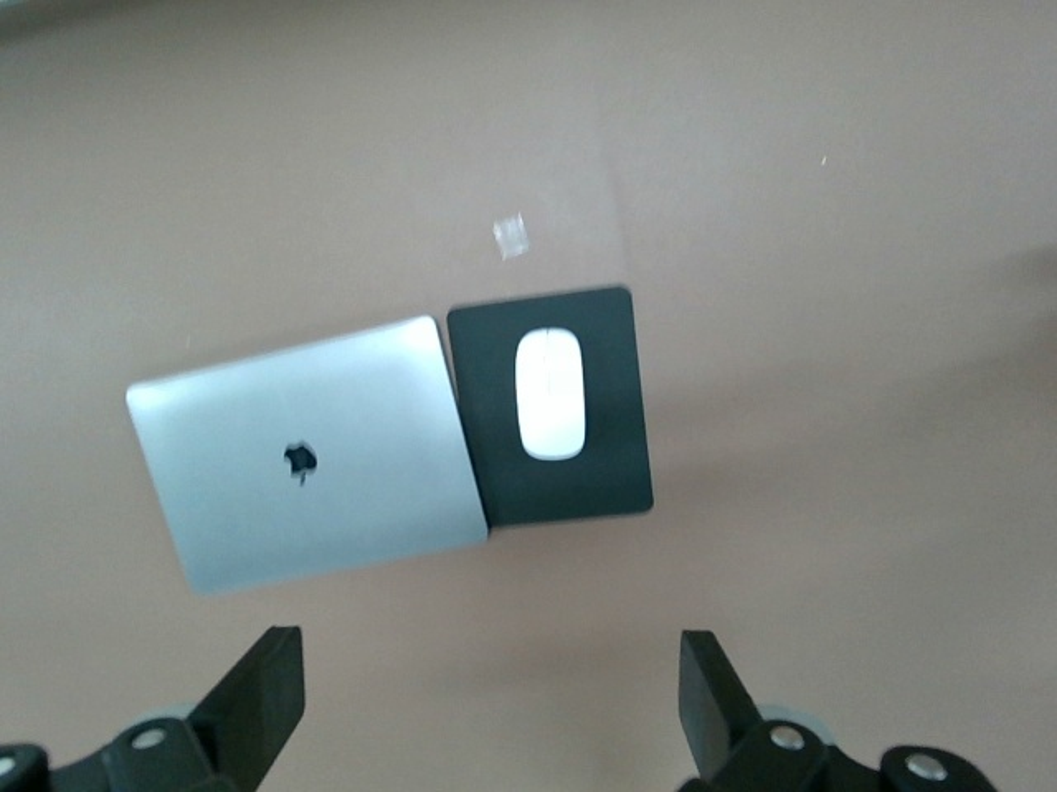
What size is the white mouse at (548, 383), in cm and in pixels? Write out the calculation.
Actual size ≈ 11.6 cm
Edges: (546, 328), (553, 458)
Apparent size = √((553 - 546)² + (458 - 328)²) = 130 px
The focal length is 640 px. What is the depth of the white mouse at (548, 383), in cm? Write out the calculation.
Depth = focal length × actual size / apparent size = 640 × 11.6 / 130 = 57.1 cm
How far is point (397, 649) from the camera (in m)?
0.628
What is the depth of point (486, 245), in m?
0.552
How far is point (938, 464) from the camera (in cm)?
55.5
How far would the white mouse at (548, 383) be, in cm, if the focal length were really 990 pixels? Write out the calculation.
Depth = focal length × actual size / apparent size = 990 × 11.6 / 130 = 88.3 cm
